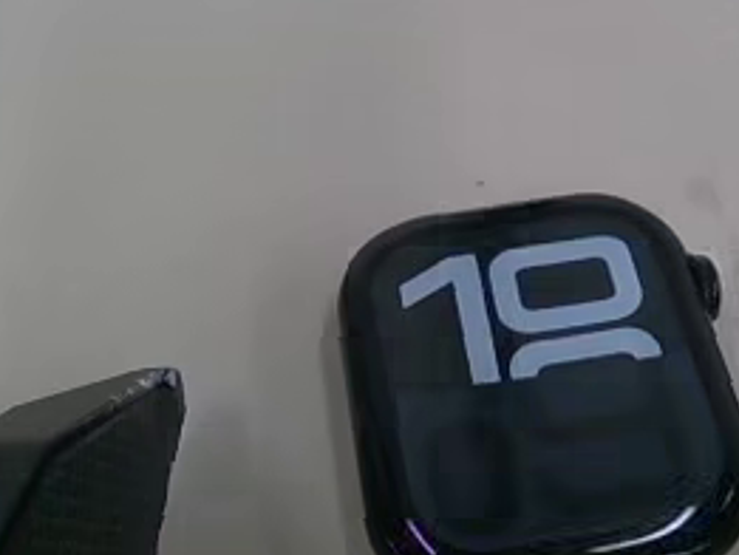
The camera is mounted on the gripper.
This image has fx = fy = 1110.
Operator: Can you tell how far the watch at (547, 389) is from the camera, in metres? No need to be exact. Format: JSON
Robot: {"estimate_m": 0.10}
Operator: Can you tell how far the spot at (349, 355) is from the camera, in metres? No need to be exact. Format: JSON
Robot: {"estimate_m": 0.11}
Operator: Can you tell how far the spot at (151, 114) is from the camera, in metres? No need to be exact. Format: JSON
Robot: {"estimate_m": 0.14}
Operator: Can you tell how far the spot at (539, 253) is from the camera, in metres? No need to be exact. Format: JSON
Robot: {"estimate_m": 0.11}
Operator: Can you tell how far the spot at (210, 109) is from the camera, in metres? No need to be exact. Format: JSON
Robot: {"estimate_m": 0.14}
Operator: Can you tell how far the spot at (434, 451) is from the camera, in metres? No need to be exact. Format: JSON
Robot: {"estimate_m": 0.10}
